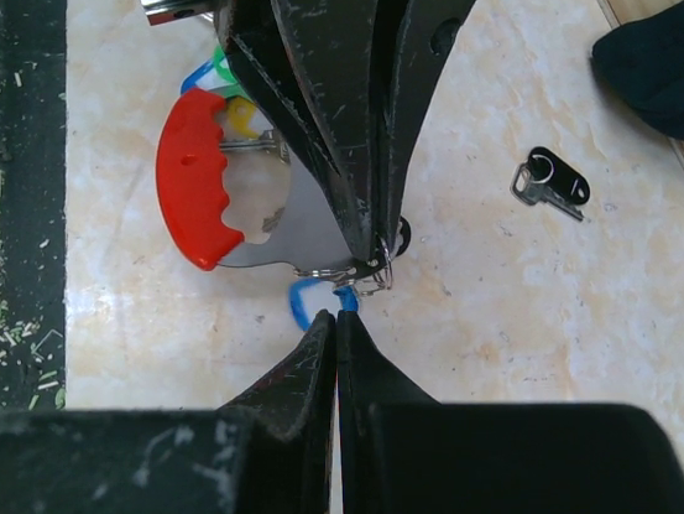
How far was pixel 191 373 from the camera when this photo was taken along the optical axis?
0.225 m

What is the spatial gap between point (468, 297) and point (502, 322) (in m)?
0.025

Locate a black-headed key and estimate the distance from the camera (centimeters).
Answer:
[552, 185], 29.0 centimeters

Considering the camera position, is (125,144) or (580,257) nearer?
(125,144)

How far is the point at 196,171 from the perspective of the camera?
0.652ft

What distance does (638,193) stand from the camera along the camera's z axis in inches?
12.32

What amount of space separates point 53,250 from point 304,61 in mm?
193

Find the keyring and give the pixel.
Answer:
[380, 269]

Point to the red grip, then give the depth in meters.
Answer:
[194,177], 0.197 meters

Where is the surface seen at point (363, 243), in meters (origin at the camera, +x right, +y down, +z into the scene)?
(0.007, -0.004, 0.149)

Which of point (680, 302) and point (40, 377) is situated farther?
point (680, 302)

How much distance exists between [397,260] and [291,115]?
0.421 feet

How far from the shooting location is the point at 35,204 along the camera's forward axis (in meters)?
0.234

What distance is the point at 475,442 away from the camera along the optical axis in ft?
0.107

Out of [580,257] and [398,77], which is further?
[580,257]

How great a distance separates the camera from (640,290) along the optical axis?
30.0 centimetres

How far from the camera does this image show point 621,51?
0.970 ft

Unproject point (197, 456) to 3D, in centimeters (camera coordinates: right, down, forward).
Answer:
(-1.0, 1.3, 3.2)

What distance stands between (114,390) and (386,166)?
16.3 cm

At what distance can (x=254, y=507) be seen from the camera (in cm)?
3.1
